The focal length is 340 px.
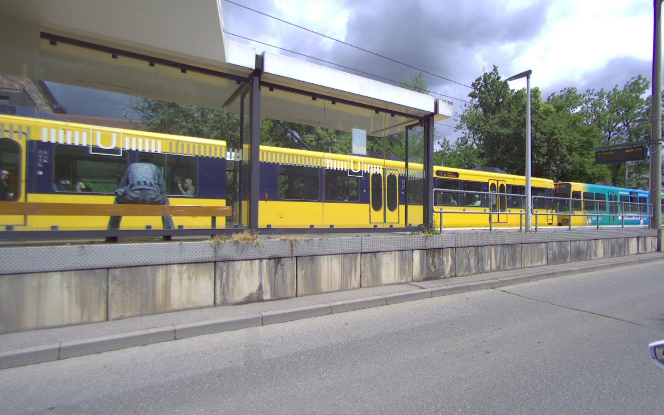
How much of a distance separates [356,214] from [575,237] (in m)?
6.70

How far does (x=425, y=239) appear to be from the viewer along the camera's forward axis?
659 centimetres

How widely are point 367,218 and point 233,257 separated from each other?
8.39 meters

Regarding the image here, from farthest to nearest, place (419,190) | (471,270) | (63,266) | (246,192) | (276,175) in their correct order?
(276,175), (471,270), (419,190), (246,192), (63,266)

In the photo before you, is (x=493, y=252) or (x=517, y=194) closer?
(x=493, y=252)

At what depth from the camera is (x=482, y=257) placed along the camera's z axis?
7.57 m

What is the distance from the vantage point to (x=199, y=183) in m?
9.67

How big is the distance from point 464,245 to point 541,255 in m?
3.10

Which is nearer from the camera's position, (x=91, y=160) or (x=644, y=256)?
(x=91, y=160)

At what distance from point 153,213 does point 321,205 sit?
7533 mm

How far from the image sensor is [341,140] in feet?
82.2

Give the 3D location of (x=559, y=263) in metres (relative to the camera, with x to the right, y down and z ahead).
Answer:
(5.70, 1.30, 8.64)

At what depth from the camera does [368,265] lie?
588cm

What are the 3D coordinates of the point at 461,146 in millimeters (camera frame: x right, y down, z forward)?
(9447, -4510, 25293)

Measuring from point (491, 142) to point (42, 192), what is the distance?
2910 centimetres

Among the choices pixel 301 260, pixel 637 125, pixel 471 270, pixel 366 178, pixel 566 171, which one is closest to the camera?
pixel 301 260

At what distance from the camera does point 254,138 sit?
5.00 meters

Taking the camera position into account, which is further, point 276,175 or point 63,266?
point 276,175

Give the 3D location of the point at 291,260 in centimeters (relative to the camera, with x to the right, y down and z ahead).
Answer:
(-65, 73, 519)

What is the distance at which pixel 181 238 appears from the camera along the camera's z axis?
179 inches

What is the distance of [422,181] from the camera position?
22.4 feet

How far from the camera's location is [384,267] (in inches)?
240

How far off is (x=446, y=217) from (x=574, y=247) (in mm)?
5650
